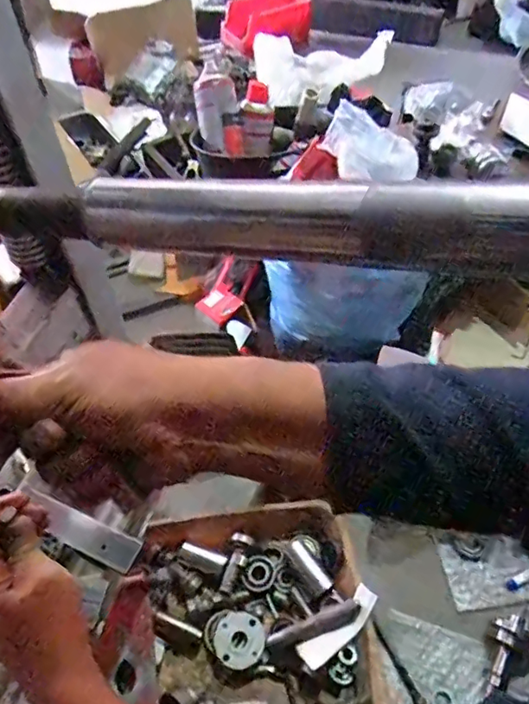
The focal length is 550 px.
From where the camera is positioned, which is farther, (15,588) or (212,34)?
(212,34)

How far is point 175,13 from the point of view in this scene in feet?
5.075

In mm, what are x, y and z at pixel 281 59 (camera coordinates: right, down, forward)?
(35, -609, 1148)

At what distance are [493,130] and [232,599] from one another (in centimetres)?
77.5

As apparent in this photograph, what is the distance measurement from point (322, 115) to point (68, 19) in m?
1.207

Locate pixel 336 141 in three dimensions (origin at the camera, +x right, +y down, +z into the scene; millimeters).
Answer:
(84, -245, 643)

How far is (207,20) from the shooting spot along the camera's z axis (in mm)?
1654

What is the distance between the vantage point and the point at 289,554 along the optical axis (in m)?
0.643

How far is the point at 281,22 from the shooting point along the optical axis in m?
1.607

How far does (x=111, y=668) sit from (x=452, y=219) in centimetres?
57.3

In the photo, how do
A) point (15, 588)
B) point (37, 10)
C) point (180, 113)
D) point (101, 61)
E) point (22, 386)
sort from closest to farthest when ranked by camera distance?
point (22, 386), point (15, 588), point (180, 113), point (101, 61), point (37, 10)

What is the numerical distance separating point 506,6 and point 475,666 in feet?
5.373

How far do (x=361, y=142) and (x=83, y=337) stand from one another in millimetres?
398

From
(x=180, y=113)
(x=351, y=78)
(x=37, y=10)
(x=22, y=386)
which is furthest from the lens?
(x=37, y=10)

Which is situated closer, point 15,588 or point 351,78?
point 15,588

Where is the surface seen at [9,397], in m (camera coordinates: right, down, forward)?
(-0.127, 0.023, 0.277)

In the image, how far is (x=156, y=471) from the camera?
0.300 metres

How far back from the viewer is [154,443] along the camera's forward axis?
0.287m

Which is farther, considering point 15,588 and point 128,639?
point 128,639

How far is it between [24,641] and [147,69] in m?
1.485

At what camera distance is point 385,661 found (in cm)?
59.8

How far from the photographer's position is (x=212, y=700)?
57.1 centimetres

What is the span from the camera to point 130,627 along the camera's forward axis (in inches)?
23.49
